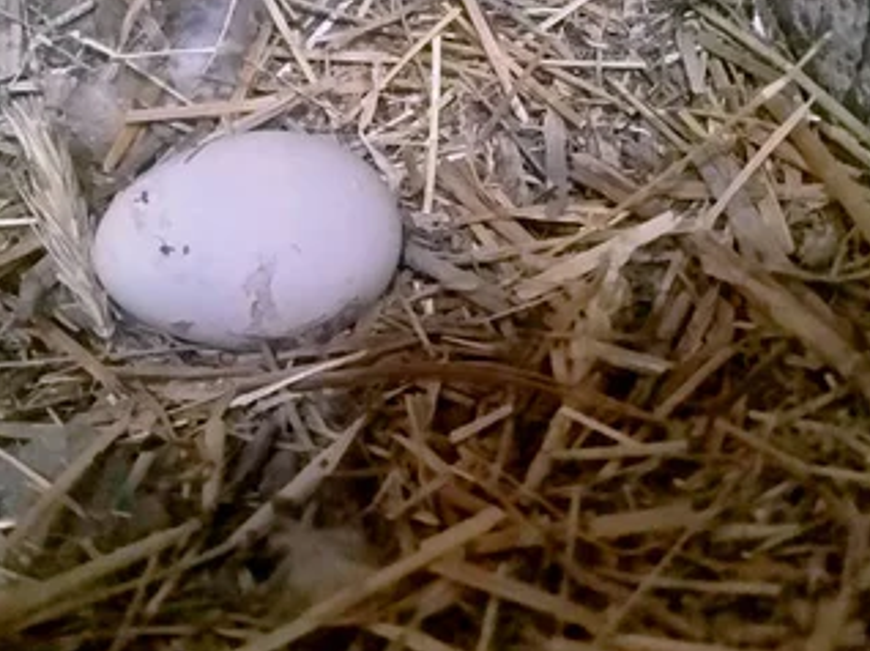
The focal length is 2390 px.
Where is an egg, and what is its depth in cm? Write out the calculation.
Location: (250, 242)
Endpoints: (94, 261), (400, 222)
Size in the image = √((400 - 94)² + (261 - 222)²) = 308 px
Real size ≈ 5.9 cm
Distance from the camera = focal length · real size / size in the image = 2390 · 5.9 / 308 = 45.8 cm
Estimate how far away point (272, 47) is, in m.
0.515
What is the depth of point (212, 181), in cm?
45.7
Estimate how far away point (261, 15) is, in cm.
52.0
